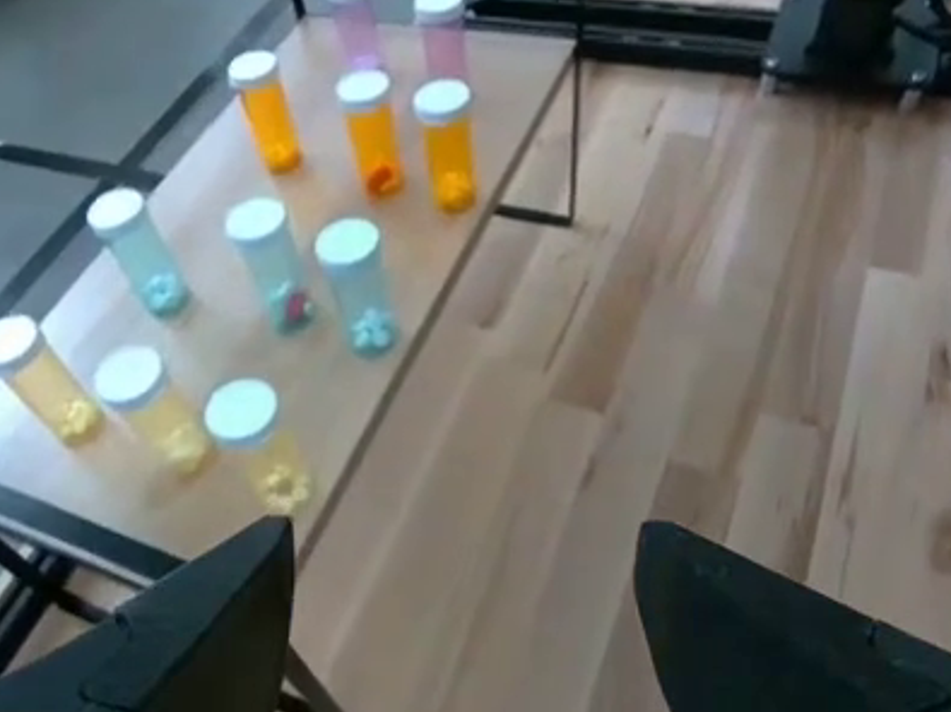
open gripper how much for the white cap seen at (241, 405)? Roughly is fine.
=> 3 centimeters.
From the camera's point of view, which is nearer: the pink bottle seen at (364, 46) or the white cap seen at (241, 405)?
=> The white cap.
